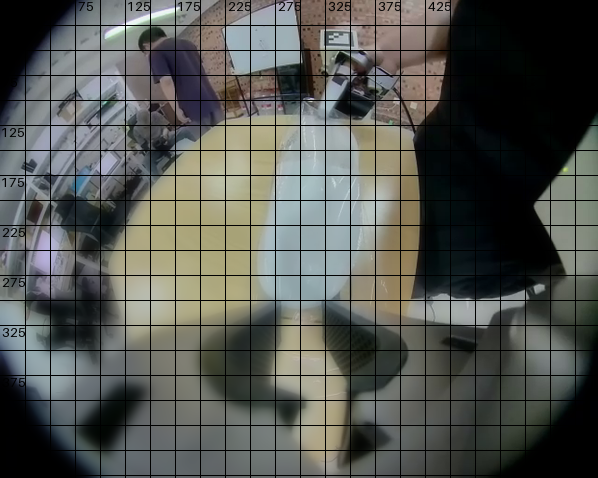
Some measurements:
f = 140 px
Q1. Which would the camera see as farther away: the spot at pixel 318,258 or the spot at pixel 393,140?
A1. the spot at pixel 393,140

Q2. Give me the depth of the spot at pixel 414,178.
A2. approximately 0.180 m

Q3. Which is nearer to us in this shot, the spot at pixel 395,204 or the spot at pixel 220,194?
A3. the spot at pixel 395,204

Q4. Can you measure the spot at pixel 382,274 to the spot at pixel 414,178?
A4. approximately 0.170 m

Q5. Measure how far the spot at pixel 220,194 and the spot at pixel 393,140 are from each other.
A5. approximately 0.354 m

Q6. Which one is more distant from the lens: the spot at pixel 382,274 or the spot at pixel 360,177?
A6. the spot at pixel 360,177

